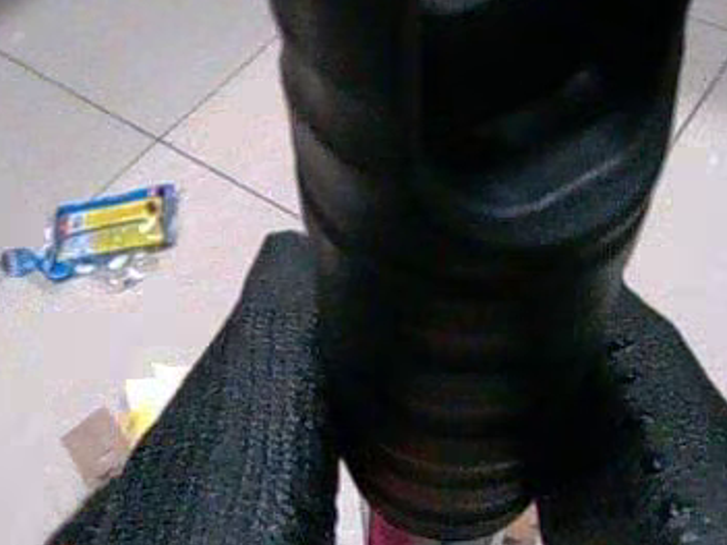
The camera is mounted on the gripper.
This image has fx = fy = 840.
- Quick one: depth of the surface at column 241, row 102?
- ~1.075 meters.
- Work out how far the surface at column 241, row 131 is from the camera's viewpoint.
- ~1.045 meters.
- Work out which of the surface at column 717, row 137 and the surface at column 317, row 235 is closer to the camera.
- The surface at column 317, row 235.
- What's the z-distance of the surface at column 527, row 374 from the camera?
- ~0.066 meters.
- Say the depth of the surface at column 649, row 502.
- ~0.065 meters.
